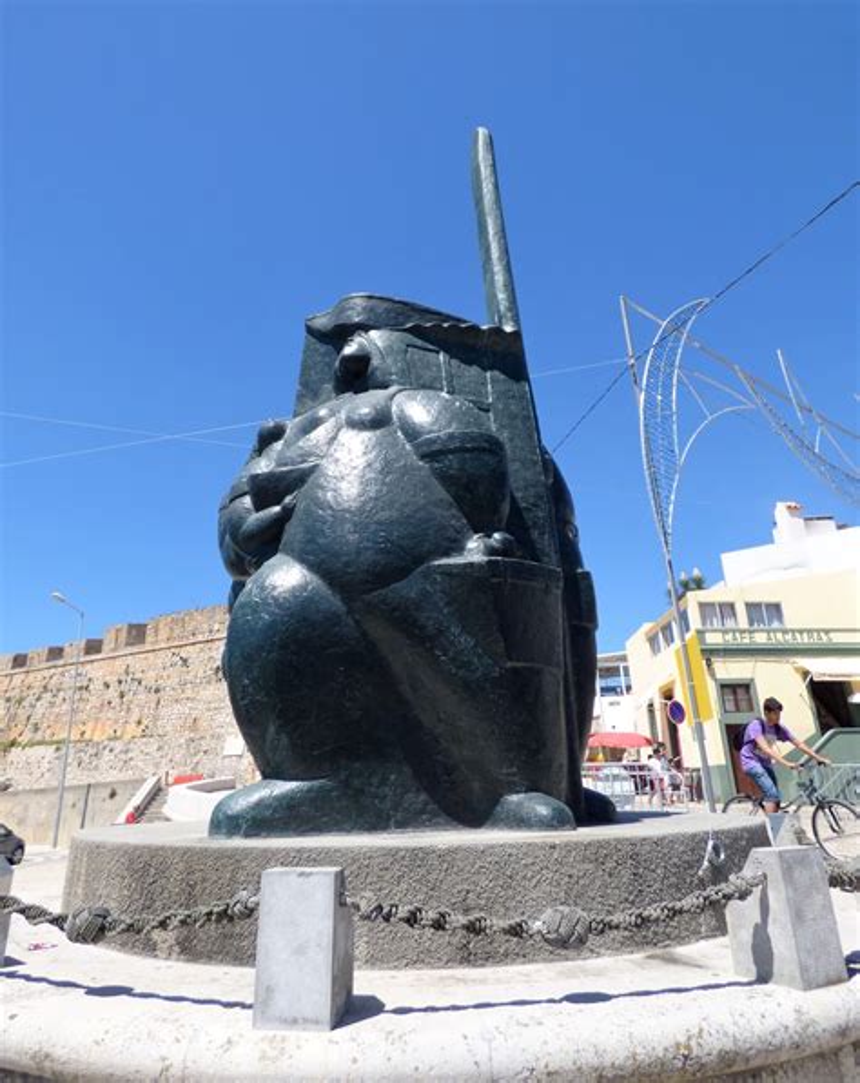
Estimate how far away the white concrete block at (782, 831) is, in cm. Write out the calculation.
Endpoints: (780, 811), (780, 845)
True size ≈ 18.1 cm
Size in pixels = 845 - 811 = 34 px
Focal length ≈ 780 px
Depth = focal length * true size / size in pixels = 780 * 18.1 / 34 = 415.2 cm
